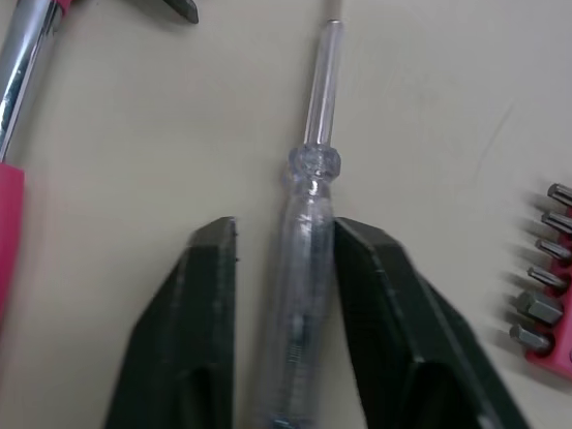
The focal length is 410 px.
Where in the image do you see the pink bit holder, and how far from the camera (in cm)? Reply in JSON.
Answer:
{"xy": [563, 317], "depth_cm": 9.6}

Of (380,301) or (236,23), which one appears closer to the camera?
(380,301)

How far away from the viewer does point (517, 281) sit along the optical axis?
0.10 metres

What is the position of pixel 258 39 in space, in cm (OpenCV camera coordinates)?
(-0.8, -4.8, 11.2)

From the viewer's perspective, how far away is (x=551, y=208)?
0.359 feet

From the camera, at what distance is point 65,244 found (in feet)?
0.31

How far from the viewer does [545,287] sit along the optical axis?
10.4 cm

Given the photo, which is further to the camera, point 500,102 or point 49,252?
point 500,102

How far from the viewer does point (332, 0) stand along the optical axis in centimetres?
11.5

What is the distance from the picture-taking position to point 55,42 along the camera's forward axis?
0.10 m

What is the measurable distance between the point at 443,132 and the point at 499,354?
5.8cm

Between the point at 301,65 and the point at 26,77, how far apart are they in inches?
2.73

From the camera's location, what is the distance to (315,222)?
9.4 centimetres

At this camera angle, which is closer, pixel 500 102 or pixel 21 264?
pixel 21 264

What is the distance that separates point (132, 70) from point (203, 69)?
19 millimetres

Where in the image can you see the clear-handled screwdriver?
[308, 188]

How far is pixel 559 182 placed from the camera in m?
0.11

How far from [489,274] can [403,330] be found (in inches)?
2.07

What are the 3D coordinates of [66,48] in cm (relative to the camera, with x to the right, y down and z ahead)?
(-5.8, -4.4, 10.5)
